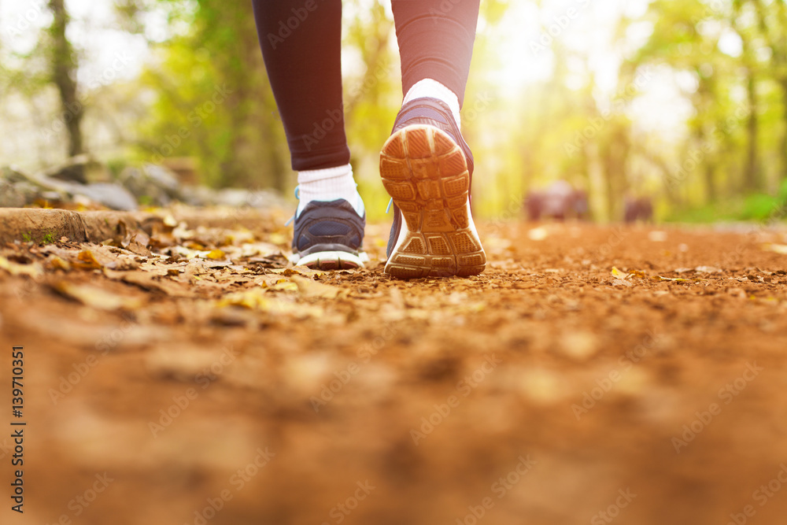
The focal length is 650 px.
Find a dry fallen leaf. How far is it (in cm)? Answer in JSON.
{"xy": [96, 297], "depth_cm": 49.9}
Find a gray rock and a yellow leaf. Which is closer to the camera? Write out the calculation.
Gray rock: at (107, 195), depth ≈ 185.8 cm
Yellow leaf: at (315, 288), depth ≈ 61.2 cm
Depths: 61.2 < 185.8
Answer: yellow leaf
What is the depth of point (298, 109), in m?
0.783
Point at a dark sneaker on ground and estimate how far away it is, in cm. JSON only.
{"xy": [429, 194], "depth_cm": 66.3}
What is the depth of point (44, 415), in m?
0.379
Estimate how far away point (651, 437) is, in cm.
37.5
